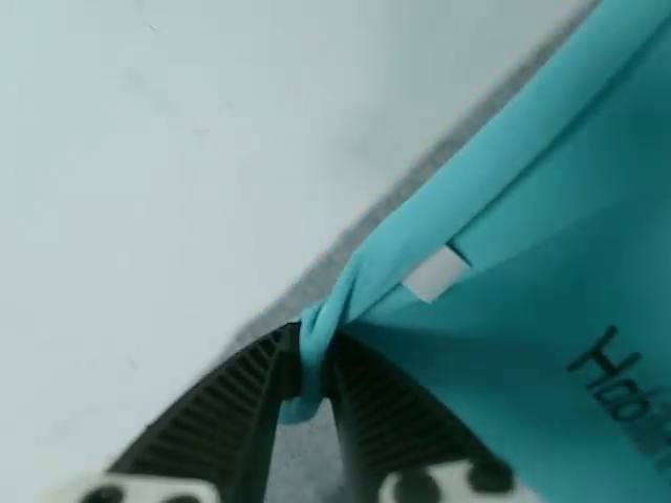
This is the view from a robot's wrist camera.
The surface at (311, 65) appears at a camera distance of 29.0 cm.
The picture puts the surface at (364, 421) at a depth of 9.4 cm.
The camera depth at the surface at (491, 62) is 31.5 cm.
The straight-line distance between the surface at (228, 165) and the surface at (47, 374) is 20.8 cm.
Measured from the camera, the surface at (47, 374) is 34.9 cm away.
In this image, the depth of the surface at (250, 123) is roughly 29.8 cm.
The picture puts the surface at (157, 230) at a depth of 31.7 cm.
